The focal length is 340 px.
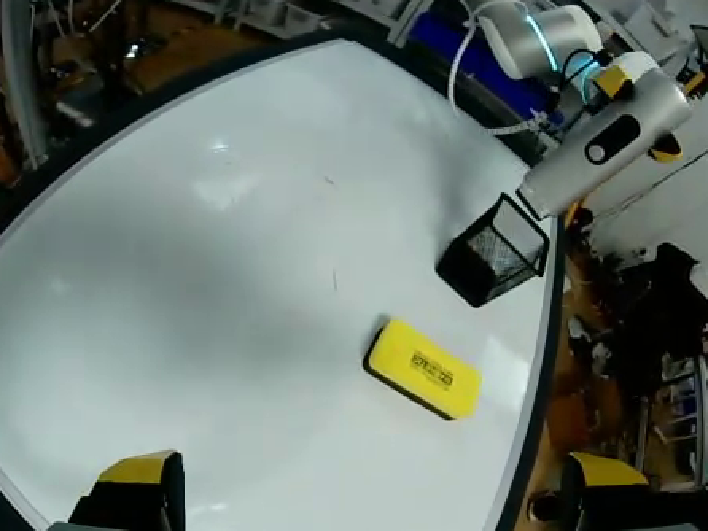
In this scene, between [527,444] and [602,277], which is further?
[602,277]

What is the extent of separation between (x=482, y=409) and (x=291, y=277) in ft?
0.766

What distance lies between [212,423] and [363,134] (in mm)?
400

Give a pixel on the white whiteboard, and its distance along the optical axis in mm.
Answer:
(174, 274), 258 mm

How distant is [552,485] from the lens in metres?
1.115

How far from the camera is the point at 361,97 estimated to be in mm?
504

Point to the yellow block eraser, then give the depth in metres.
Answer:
(425,369), 0.276 metres

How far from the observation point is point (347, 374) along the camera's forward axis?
10.78 inches

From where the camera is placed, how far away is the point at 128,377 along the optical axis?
0.666 ft

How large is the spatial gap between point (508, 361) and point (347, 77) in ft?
1.697

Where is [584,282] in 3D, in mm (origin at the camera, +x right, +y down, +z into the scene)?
(1707, 66, 2072)

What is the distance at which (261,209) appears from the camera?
0.324m

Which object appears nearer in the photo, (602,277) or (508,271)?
(508,271)

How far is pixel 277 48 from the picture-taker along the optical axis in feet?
1.666

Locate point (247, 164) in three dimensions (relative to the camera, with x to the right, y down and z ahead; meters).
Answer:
(-0.117, -0.113, 0.346)

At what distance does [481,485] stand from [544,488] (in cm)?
137.2

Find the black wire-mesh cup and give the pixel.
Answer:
(495,261)

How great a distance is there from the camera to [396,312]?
0.324 m

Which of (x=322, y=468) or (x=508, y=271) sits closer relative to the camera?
(x=322, y=468)

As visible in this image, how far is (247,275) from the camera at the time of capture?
0.931ft
